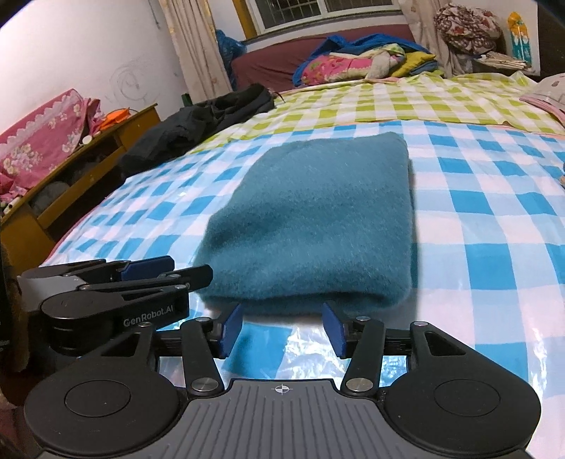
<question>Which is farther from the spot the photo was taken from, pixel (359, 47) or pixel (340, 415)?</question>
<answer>Pixel (359, 47) is the farther one.</answer>
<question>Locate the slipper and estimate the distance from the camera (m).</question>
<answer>This photo doesn't show any slipper.</answer>
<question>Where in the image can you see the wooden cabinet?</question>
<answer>(70, 176)</answer>
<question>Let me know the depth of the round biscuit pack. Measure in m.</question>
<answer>I don't see any round biscuit pack in this image.</answer>
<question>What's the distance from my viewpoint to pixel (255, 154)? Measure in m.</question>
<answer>Roughly 0.572 meters from the viewpoint.</answer>
